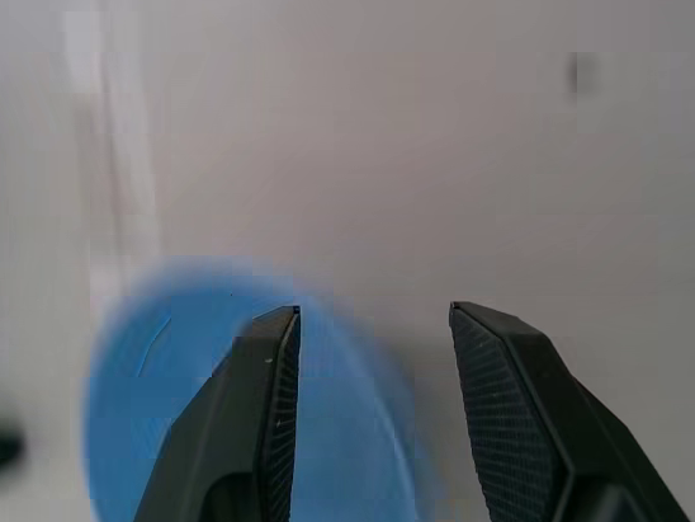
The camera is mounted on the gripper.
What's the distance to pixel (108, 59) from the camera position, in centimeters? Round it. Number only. 24
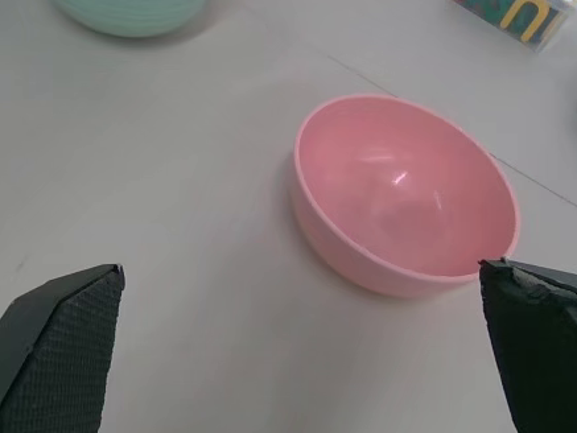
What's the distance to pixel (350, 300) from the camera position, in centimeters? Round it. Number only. 29
